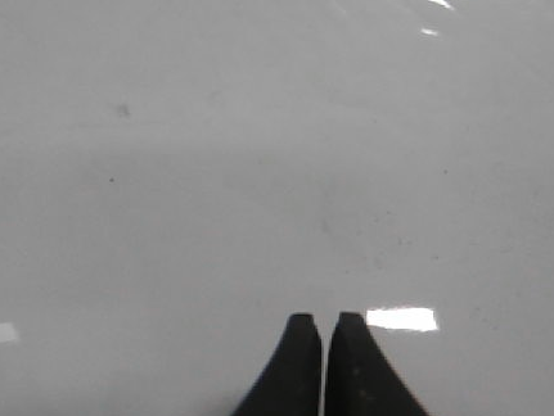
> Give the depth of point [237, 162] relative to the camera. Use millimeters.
It's about 158 mm away.
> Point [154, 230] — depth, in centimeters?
I'd estimate 15.9 cm.
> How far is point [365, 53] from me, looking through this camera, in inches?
That's 6.1 in.
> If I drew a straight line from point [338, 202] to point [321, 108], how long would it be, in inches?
Just about 0.9 in.
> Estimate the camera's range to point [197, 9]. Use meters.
I'd estimate 0.161 m.
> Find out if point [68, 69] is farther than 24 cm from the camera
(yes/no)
No.
